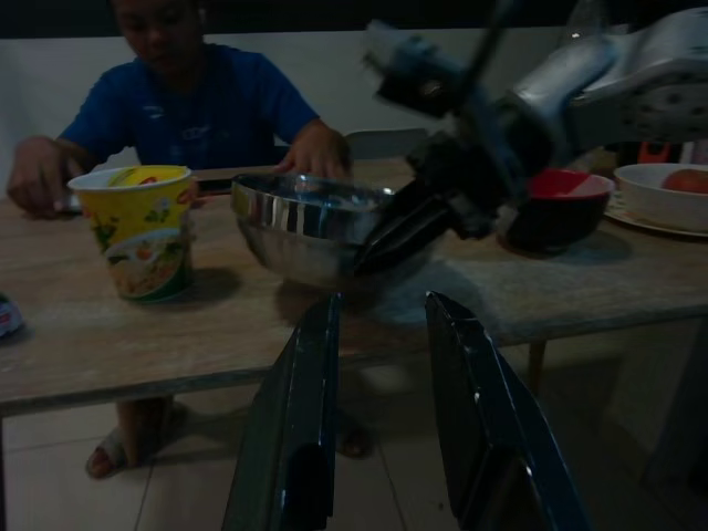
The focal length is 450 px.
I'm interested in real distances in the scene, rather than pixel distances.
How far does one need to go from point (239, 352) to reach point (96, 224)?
140 millimetres

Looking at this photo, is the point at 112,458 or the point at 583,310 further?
the point at 112,458

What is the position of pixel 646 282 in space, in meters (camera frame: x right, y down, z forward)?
(0.251, 0.017, 0.391)

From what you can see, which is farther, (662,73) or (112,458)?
(112,458)

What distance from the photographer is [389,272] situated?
0.961 feet

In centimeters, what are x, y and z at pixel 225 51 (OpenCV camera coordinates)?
(-25.9, -40.9, 86.4)

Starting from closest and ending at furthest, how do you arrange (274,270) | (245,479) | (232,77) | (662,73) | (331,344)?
(245,479) < (331,344) < (662,73) < (274,270) < (232,77)

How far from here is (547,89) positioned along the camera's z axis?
0.24 meters

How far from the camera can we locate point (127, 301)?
0.37 m

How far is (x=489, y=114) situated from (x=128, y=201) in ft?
0.80

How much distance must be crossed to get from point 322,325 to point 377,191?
32.9cm

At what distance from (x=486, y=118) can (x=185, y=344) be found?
0.804 feet

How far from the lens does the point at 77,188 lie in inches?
12.26

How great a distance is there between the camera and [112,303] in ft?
1.22

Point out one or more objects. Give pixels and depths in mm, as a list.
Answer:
- blue shirt (206, 105): 875 mm

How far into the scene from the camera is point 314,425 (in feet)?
0.22

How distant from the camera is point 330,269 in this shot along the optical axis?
284 mm

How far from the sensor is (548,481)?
59 millimetres
